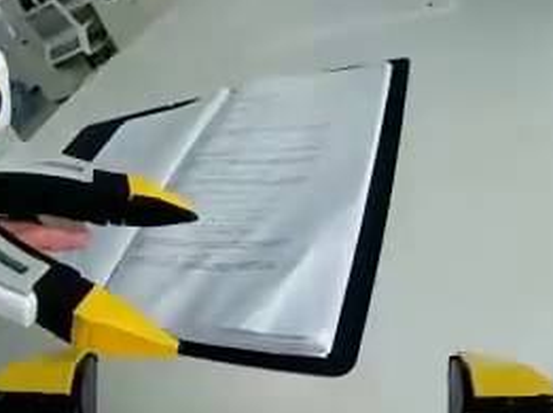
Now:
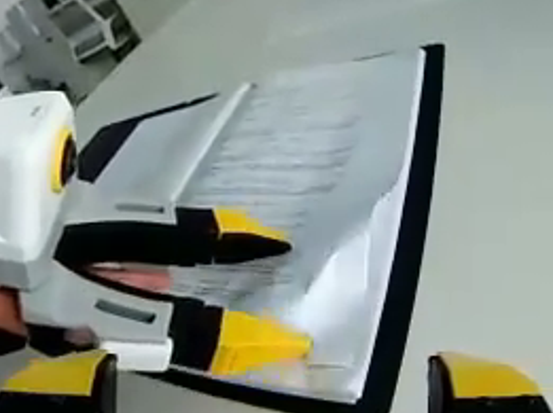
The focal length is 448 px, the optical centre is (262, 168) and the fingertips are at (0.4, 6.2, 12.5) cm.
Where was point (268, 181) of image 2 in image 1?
[246, 173]
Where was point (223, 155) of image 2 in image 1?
[206, 151]
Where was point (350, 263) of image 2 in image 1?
[321, 242]
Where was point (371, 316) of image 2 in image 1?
[339, 285]
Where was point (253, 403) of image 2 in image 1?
[231, 361]
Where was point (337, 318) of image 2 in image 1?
[309, 287]
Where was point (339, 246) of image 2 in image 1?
[311, 228]
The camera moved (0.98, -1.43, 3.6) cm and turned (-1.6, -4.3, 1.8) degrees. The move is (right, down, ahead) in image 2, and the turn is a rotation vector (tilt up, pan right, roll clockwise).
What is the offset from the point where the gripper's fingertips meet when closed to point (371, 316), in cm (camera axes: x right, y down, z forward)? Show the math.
Same point in image 1: (339, 285)
Lens distortion: too large to triangulate
Depth by eye: about 20.1 cm
Right of the camera: about 5.2 cm
Down from the camera: about 7.1 cm
From the fingertips = (right, down, depth) - fingertips = (5.2, 7.1, 20.1) - (0.4, 6.2, 12.5) = (4.8, 0.9, 7.6) cm
Would closing now pinch that exact spot? no
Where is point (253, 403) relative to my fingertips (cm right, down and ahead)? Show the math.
Same point in image 1: (231, 361)
Lens distortion: too large to triangulate
Depth by eye: about 20.0 cm
Right of the camera: about -0.5 cm
Down from the camera: about 11.6 cm
From the fingertips = (right, down, depth) - fingertips = (-0.5, 11.6, 20.0) - (0.4, 6.2, 12.5) = (-0.9, 5.4, 7.5) cm
Would closing now pinch that exact spot? no
